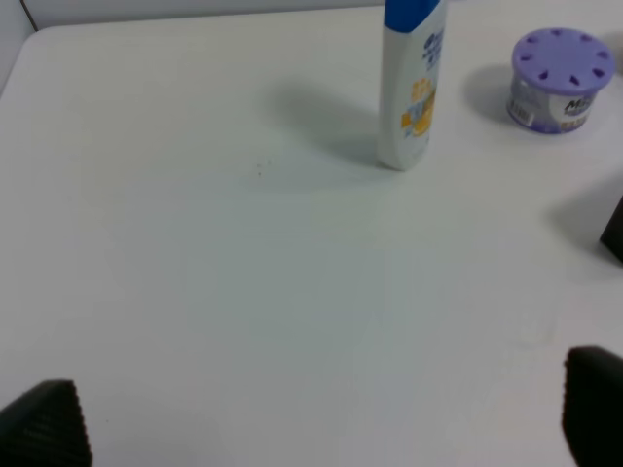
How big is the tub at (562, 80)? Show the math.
Physical span ≈ 8.2 cm
Opposite edges: (556, 133), (566, 29)
Span in the image = √((566 − 556)² + (133 − 29)²) = 104 px
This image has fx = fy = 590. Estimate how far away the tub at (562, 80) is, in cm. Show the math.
Depth = focal length × physical span / span in the image = 590 × 8.2 / 104 = 46.5 cm
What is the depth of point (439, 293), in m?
0.394
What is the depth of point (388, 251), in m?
0.416
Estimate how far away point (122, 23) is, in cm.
59.9
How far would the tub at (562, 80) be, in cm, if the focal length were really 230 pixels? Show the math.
Depth = focal length × physical span / span in the image = 230 × 8.2 / 104 = 18.1 cm
